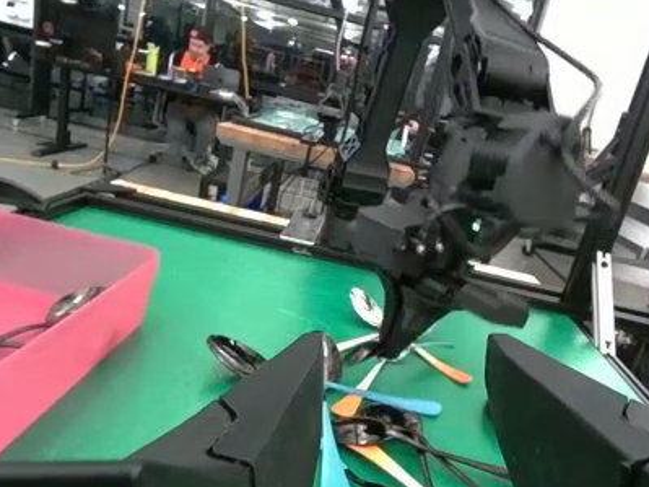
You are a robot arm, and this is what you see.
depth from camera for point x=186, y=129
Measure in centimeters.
The depth is 411.6 cm.
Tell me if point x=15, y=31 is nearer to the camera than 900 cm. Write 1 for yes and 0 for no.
1
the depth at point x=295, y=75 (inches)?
I'd estimate 179.5 in.
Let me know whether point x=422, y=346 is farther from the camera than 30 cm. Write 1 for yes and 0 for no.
1
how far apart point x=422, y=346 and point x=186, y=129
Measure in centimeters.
About 387.2 cm, straight-line.
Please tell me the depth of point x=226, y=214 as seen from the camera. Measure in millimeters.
813 mm.
